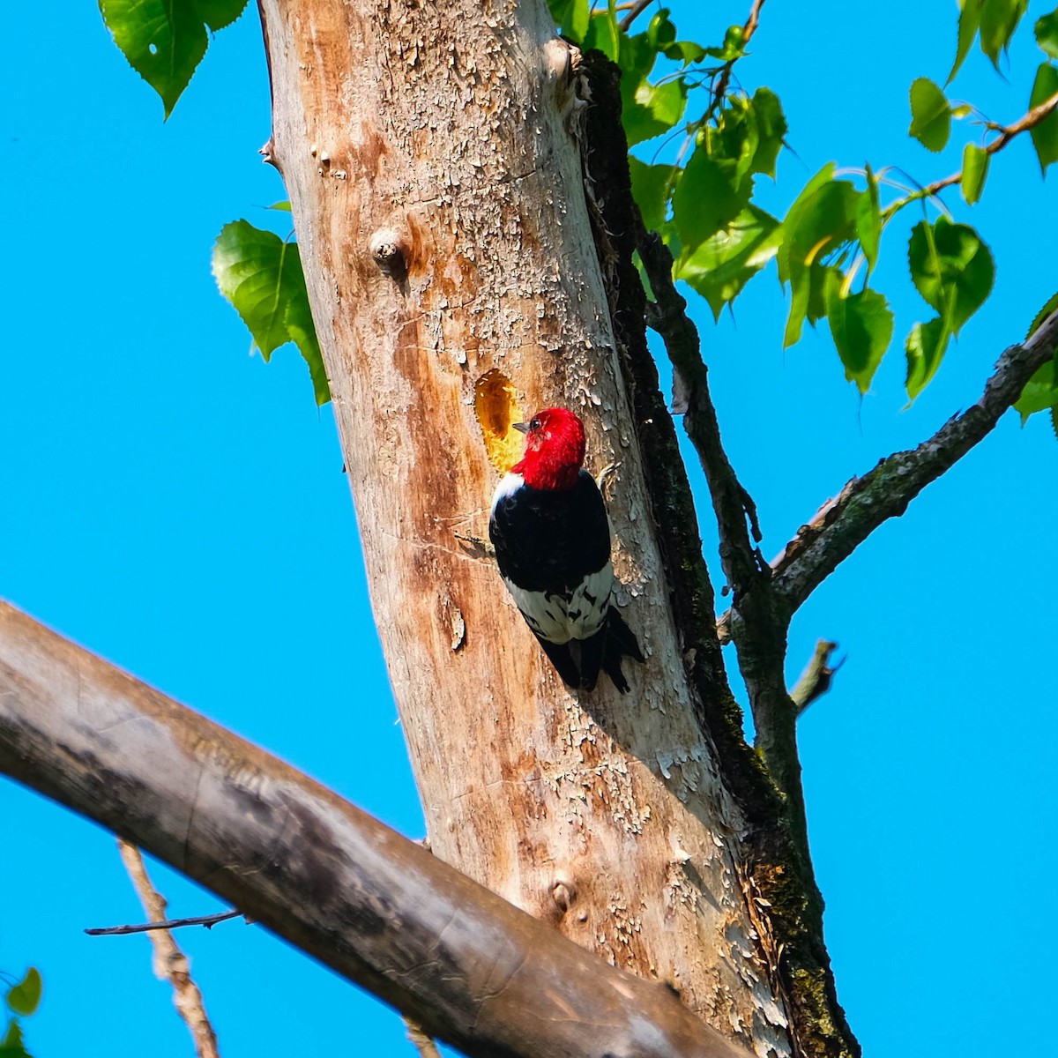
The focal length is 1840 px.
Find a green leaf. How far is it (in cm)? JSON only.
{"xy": [268, 292], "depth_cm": 152.4}
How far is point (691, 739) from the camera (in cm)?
133.0
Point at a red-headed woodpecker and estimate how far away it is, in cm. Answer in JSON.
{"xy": [561, 554], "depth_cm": 131.8}
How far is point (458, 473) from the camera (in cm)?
134.1
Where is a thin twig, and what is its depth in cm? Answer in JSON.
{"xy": [165, 925], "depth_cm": 126.5}
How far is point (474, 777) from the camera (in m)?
1.297
